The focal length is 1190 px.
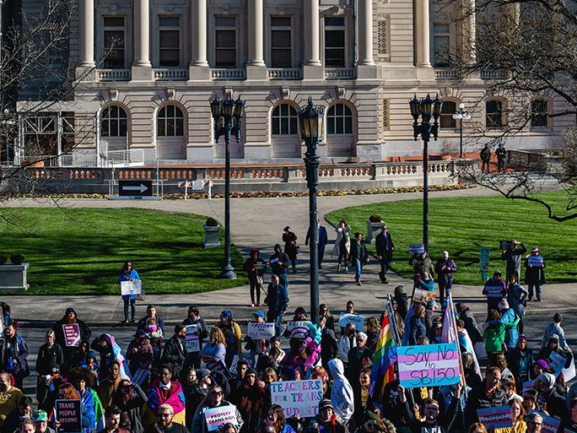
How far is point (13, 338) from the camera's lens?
1893 centimetres

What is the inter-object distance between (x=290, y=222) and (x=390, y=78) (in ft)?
96.9

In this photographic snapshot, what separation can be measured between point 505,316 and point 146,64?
4763 cm

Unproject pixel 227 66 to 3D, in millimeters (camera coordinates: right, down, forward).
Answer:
(-3591, -8815, 69600)

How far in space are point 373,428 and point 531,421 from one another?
1.73 meters

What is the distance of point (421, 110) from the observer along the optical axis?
37.3 metres

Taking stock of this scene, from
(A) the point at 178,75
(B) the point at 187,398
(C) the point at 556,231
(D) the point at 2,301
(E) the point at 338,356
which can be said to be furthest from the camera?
(A) the point at 178,75

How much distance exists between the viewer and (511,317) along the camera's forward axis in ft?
70.8

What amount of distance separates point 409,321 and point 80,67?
4578cm

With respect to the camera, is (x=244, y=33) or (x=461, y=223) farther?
(x=244, y=33)

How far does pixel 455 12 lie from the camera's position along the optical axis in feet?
244

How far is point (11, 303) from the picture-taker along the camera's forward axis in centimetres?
3114

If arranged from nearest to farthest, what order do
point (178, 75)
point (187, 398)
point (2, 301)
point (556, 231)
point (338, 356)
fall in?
1. point (187, 398)
2. point (338, 356)
3. point (2, 301)
4. point (556, 231)
5. point (178, 75)

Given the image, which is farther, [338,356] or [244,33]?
[244,33]

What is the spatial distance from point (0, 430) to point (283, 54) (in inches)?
2204

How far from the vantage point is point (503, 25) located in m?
42.0

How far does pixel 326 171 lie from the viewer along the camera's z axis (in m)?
58.3

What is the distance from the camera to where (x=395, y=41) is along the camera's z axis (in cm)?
7315

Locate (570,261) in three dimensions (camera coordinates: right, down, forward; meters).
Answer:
(8.75, 1.38, 37.54)

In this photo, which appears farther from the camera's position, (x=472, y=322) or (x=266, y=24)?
(x=266, y=24)

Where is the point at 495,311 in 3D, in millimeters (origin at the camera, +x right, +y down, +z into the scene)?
(3982, 1829, 23260)

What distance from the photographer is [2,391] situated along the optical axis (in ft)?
51.5

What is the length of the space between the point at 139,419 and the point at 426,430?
148 inches
